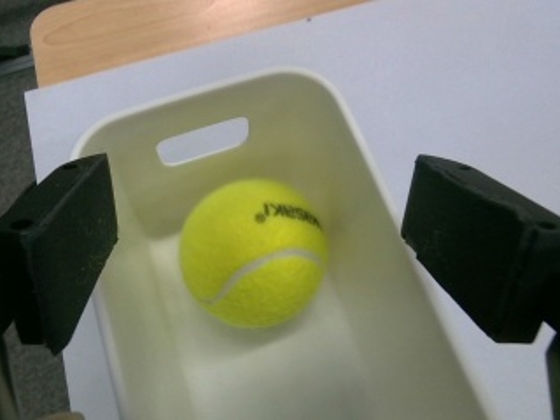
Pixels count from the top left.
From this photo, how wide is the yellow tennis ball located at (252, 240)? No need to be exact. My estimate is 6 cm.
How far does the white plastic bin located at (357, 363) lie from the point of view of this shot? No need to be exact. 18 cm, roughly.
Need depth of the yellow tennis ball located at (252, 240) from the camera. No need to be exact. About 15 cm.
